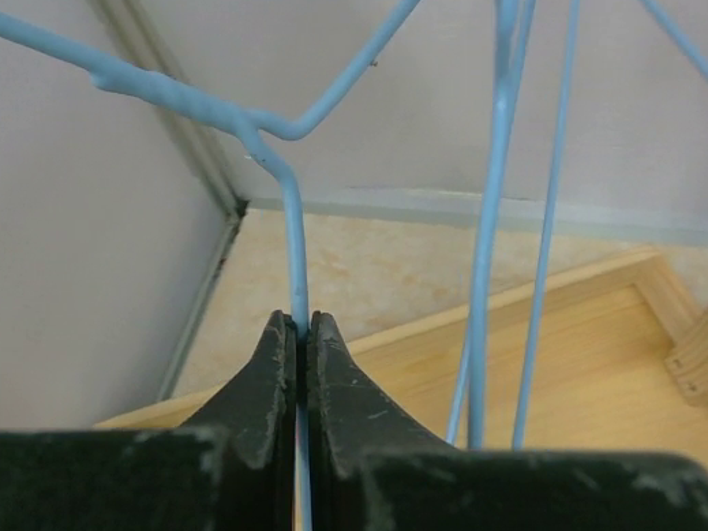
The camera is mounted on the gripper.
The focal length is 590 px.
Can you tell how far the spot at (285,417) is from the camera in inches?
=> 3.3in
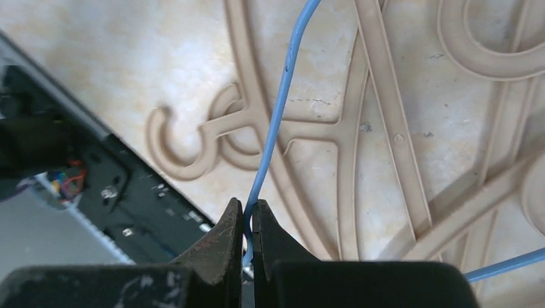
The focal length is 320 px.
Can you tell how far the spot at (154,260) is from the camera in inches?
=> 13.5in
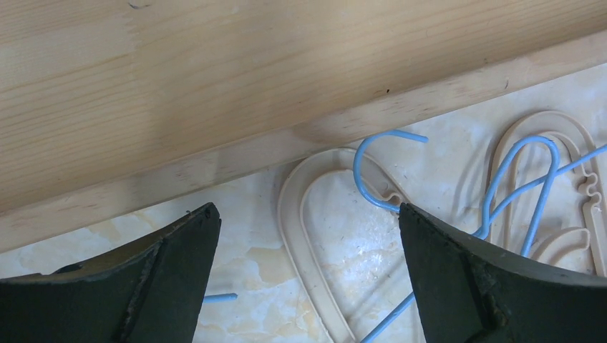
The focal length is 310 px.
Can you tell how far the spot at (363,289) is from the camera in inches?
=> 8.4in
